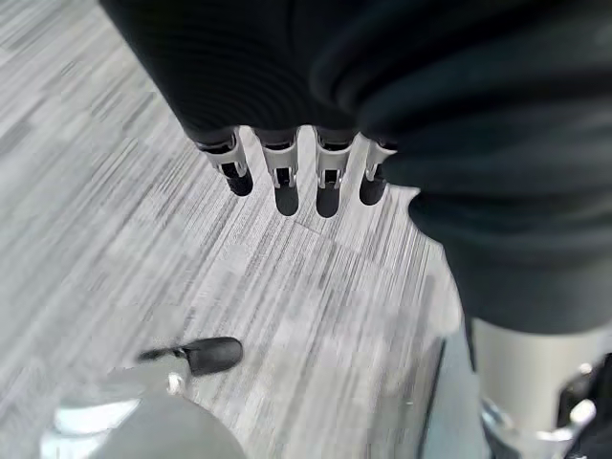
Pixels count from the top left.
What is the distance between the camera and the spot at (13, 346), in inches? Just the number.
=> 18.6
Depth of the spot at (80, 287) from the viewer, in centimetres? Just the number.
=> 52.4
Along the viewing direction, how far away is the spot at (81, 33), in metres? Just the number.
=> 0.635
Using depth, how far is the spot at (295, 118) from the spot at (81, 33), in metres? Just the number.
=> 0.843
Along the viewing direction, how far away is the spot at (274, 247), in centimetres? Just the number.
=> 65.9
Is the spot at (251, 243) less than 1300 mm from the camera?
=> yes
